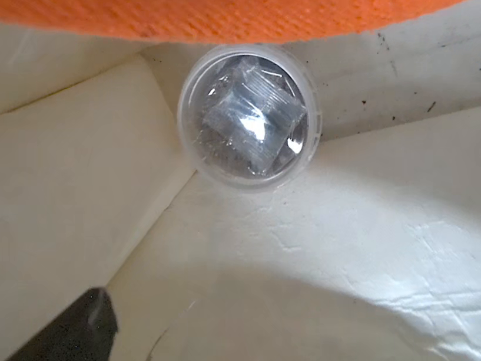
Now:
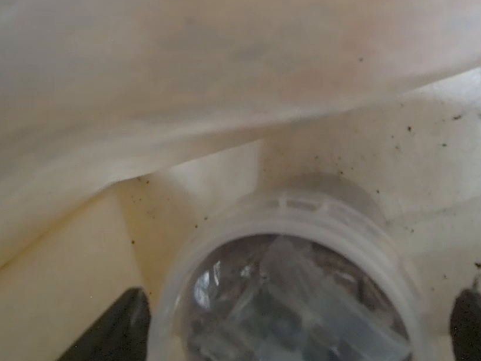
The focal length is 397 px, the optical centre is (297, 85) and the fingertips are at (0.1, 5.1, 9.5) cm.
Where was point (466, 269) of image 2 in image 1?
[357, 105]
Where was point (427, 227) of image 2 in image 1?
[336, 82]
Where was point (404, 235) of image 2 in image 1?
[322, 88]
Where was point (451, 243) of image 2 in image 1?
[349, 90]
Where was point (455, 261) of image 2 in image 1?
[351, 100]
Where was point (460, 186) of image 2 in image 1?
[354, 56]
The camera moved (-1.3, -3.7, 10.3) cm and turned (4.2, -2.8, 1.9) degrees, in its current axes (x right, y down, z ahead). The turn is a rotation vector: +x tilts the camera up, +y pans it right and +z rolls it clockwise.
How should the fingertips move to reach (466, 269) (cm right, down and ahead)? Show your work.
In image 1: (357, 105)
Lens distortion: small
Corrected for the turn = (357, 105) rotated by (-4.2, 2.8, -1.9) degrees = (379, 132)
Parallax in y = 132 - 269 = -137 px
Pixels from centre = 132 - 85 = 47 px
Depth = (focal length · move down - pixels from centre · move ahead) / parallax = (397 · (-3.7) - 47 · 10.3) / (-137) = (-1468.9 - 484.1) / (-137) = -1953 / (-137) = 14.3 cm
Right of the camera ≈ 6.0 cm
Down from the camera ≈ 6.1 cm
From the fingertips = (right, down, depth) - fingertips = (6.0, 6.1, 14.3) - (0.1, 5.1, 9.5) = (5.9, 1.0, 4.8) cm
Is that point where the fingertips would close? no
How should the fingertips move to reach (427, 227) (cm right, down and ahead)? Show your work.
In image 1: (336, 82)
Lens distortion: small
Corrected for the turn = (336, 82) rotated by (-4.2, 2.8, -1.9) degrees = (356, 110)
Parallax in y = 110 - 227 = -117 px
Pixels from centre = 110 - 85 = 25 px
Depth = (focal length · move down - pixels from centre · move ahead) / parallax = (397 · (-3.7) - 25 · 10.3) / (-117) = (-1468.9 - 257.5) / (-117) = -1726.4 / (-117) = 14.8 cm
Right of the camera ≈ 4.8 cm
Down from the camera ≈ 4.9 cm
From the fingertips = (right, down, depth) - fingertips = (4.8, 4.9, 14.8) - (0.1, 5.1, 9.5) = (4.7, -0.2, 5.3) cm
Is that point where the fingertips would close? no
